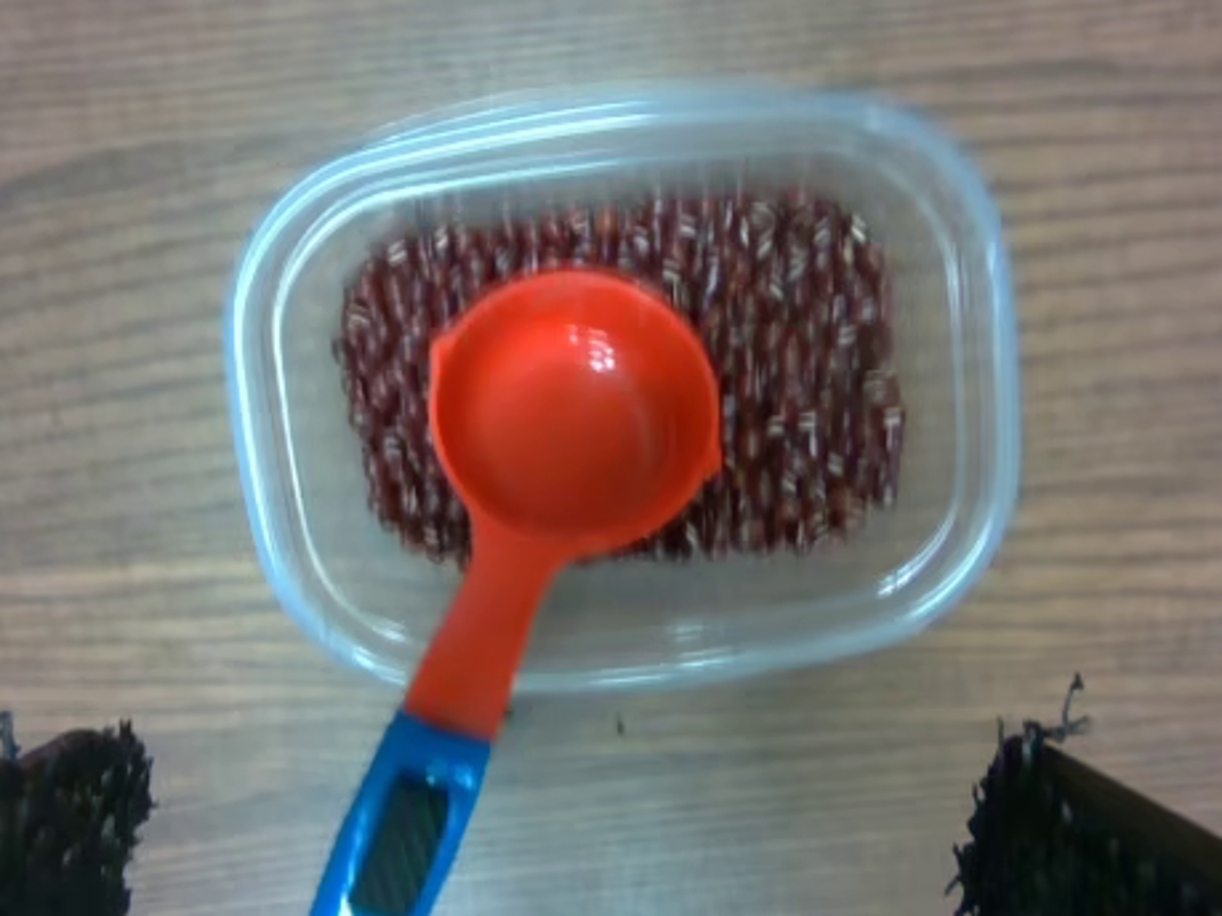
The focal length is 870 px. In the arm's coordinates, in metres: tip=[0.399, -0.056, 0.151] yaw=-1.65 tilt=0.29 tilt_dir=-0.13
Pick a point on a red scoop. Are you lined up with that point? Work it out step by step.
Red scoop: pixel (571, 427)
Going straight down, the gripper lands at: (563, 570)
Gap right in the image ≈ 0.002 m
Gap up in the image ≈ 0.028 m
Image right, in the arm's axes = (cos(yaw), sin(yaw)) = (cos(-1.65), sin(-1.65)) = (-0.079, -0.997)
Image up, in the arm's axes = (-sin(yaw), cos(yaw)) = (0.997, -0.079)
Move = gap right × image right + gap up × image up = 0.002 × (-0.079, -0.997) + 0.028 × (0.997, -0.079) = (0.028, -0.004) m
Goal = tip + move = (0.399, -0.056) + (0.028, -0.004) = (0.427, -0.060) m
Length of the move = √(0.028² + (-0.004)²) = 0.028 m
Lined up (within 0.02 m)? 0.028 ≥ 0.02, so no
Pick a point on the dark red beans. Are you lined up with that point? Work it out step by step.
Dark red beans: pixel (802, 336)
Going straight down, the gripper lands at: (563, 570)
Gap right in the image ≈ 0.057 m
Gap up in the image ≈ 0.049 m
Image right, in the arm's axes = (cos(yaw), sin(yaw)) = (cos(-1.65), sin(-1.65)) = (-0.079, -0.997)
Image up, in the arm's axes = (-sin(yaw), cos(yaw)) = (0.997, -0.079)
Move = gap right × image right + gap up × image up = 0.057 × (-0.079, -0.997) + 0.049 × (0.997, -0.079) = (0.044, -0.061) m
Goal = tip + move = (0.399, -0.056) + (0.044, -0.061) = (0.443, -0.117) m
Length of the move = √(0.044² + (-0.061)²) = 0.075 m
Lined up (within 0.02 m)? 0.075 ≥ 0.02, so no
